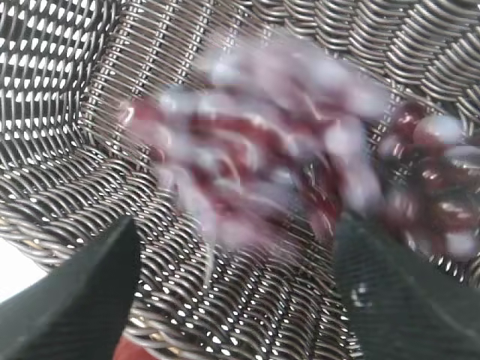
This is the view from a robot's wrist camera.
[INFO] the basket weave L/R of the gripper: left
[INFO] the basket weave approach depth from the fingertips (centimetres): 17
